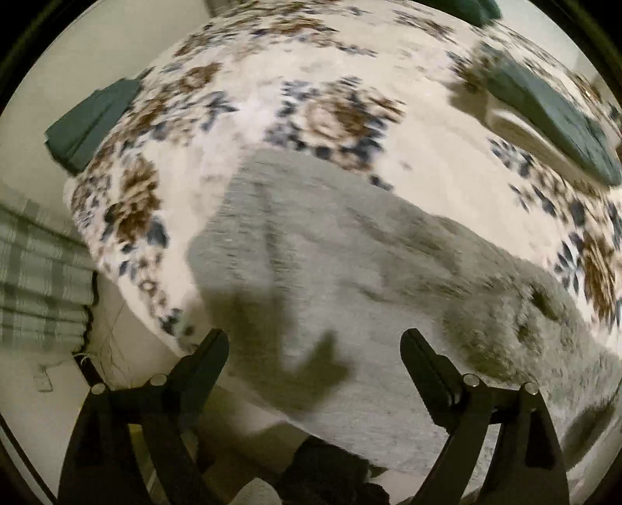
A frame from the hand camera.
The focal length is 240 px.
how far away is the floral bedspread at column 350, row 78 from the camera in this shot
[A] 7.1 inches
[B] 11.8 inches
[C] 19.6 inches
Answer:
[B]
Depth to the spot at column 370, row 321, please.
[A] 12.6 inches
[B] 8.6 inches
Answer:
[B]
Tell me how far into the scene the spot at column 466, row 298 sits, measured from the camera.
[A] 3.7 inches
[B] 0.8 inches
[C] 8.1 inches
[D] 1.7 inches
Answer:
[C]
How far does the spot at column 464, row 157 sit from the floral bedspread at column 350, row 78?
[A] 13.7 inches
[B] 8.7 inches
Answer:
[B]
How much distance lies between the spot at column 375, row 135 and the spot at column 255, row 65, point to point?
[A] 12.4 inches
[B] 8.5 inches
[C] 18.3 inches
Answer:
[A]
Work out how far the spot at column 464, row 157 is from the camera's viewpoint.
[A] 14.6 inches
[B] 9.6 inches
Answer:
[B]
